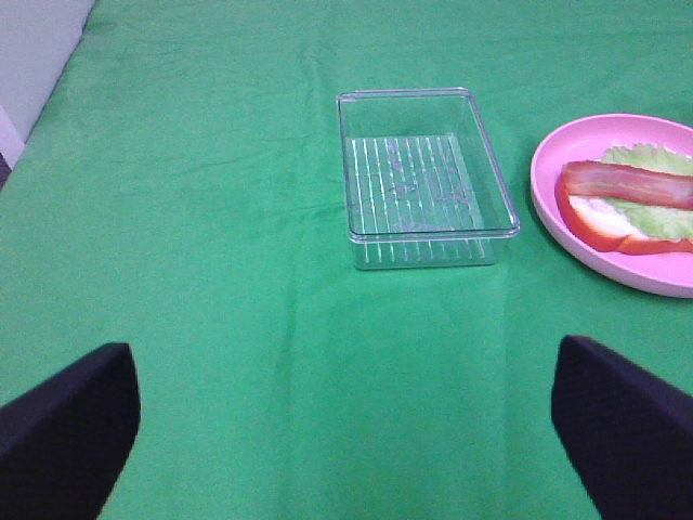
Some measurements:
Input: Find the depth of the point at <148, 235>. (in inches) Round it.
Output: 18 in
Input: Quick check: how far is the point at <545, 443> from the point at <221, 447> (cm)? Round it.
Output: 21 cm
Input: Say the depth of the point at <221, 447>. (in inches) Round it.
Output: 14 in
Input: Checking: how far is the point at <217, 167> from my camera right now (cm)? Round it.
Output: 52 cm
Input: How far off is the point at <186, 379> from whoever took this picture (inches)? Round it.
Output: 15 in
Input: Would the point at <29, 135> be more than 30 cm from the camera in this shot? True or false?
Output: true
